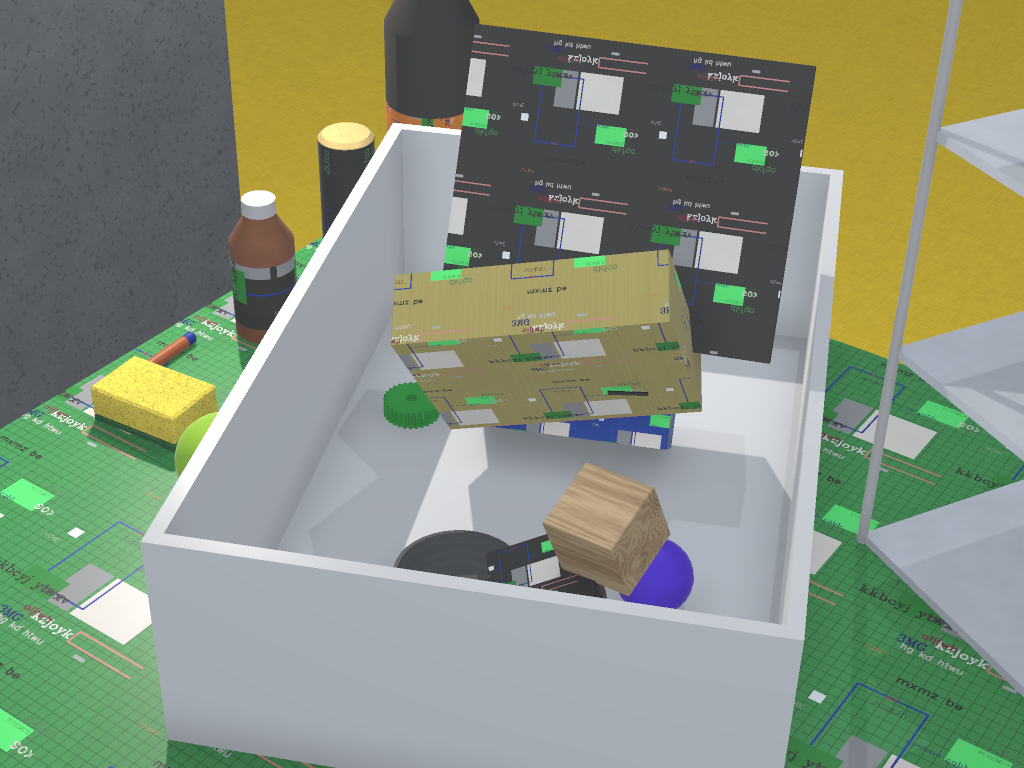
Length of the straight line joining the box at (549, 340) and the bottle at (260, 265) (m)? 0.4
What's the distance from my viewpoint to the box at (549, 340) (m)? 1.2
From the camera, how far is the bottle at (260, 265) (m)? 1.5
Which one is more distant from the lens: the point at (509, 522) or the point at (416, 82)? point at (416, 82)
